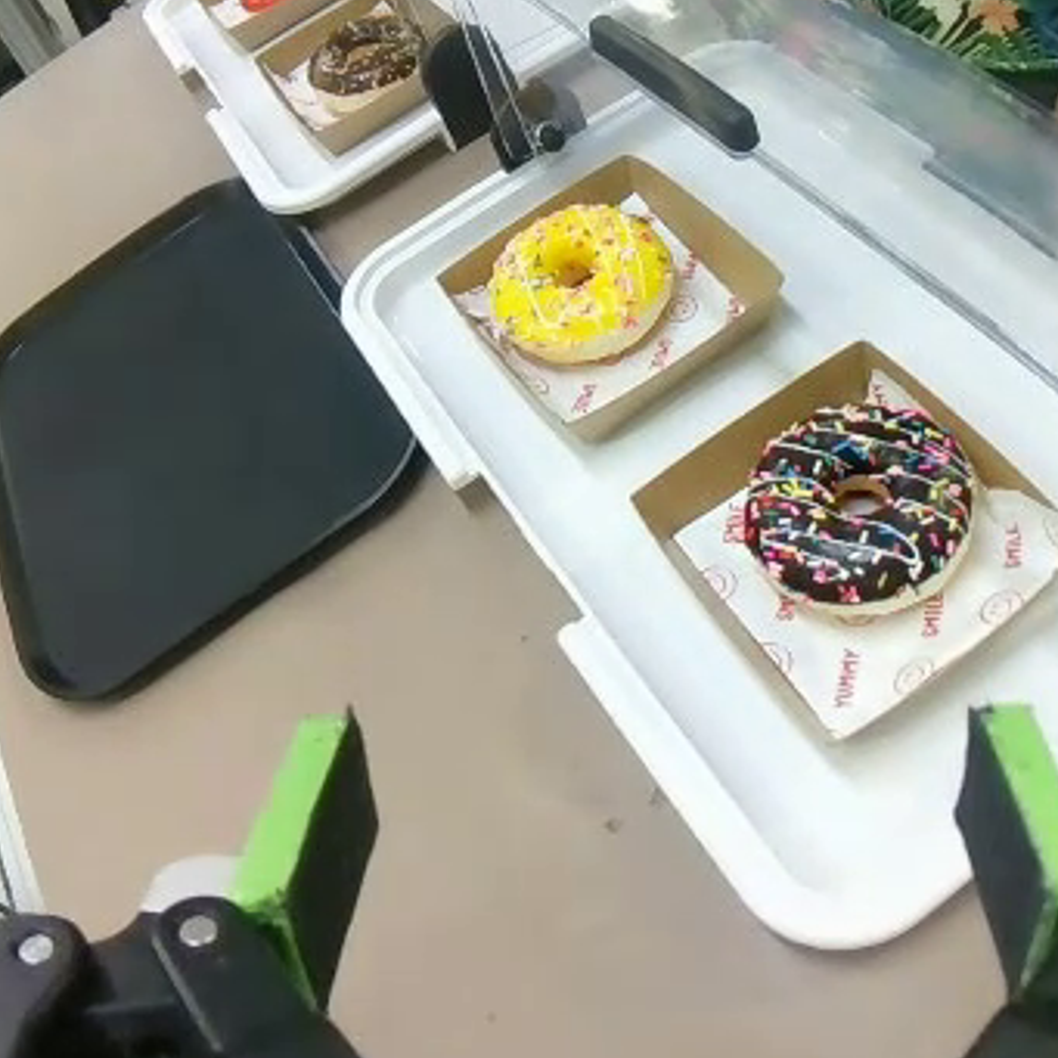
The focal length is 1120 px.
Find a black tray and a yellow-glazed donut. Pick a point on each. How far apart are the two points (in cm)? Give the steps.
Black tray: at (181, 420), depth ≈ 62.7 cm
Yellow-glazed donut: at (581, 280), depth ≈ 57.4 cm
Difference across the image ≈ 25.1 cm
Depth difference = 62.7 − 57.4 = 5.3 cm
Total distance = √(difference across the image² + depth difference²) = √(25.1² + 5.3²) = 25.7 cm
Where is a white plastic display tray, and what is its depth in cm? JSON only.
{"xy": [829, 839], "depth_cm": 38.6}
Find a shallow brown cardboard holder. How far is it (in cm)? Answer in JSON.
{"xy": [625, 178], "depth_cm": 61.3}
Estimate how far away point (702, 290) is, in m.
0.57
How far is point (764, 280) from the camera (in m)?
0.53
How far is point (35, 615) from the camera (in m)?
0.57
